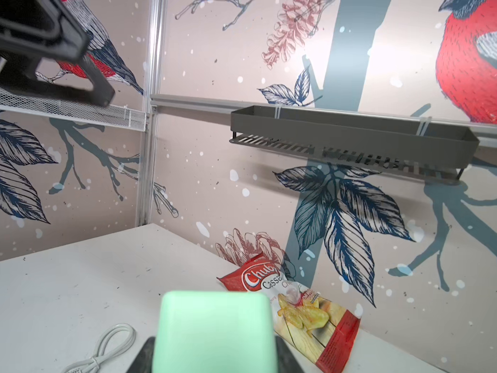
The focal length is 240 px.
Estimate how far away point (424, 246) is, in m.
0.495
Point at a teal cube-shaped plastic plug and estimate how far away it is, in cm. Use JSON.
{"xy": [214, 367], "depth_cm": 7.5}
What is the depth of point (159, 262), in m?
0.662
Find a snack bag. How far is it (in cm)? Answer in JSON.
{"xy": [316, 325], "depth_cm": 48.7}
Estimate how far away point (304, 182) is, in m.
0.616
